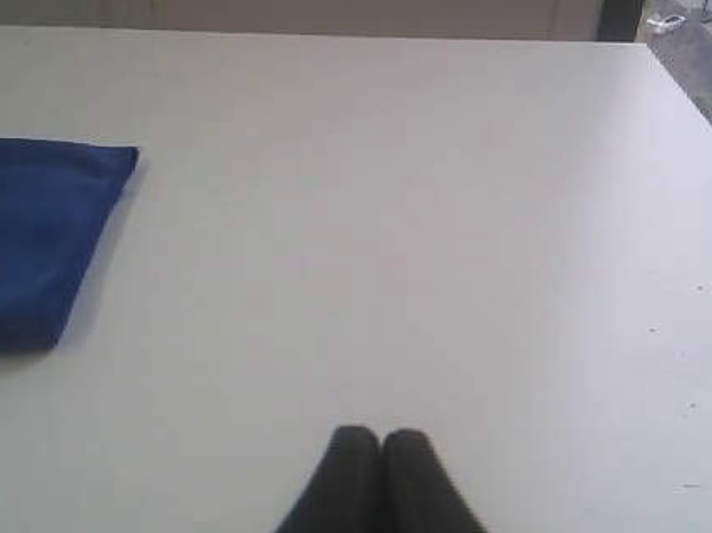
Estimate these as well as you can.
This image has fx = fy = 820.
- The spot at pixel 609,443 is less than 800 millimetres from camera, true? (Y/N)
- Y
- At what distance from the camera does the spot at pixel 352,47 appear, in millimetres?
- 682 millimetres
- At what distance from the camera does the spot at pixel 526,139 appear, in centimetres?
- 55.4 centimetres
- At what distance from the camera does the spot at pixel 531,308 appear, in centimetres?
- 40.5 centimetres
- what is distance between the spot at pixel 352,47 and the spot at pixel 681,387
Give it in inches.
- 16.7 inches
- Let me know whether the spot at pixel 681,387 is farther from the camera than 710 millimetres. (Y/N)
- N
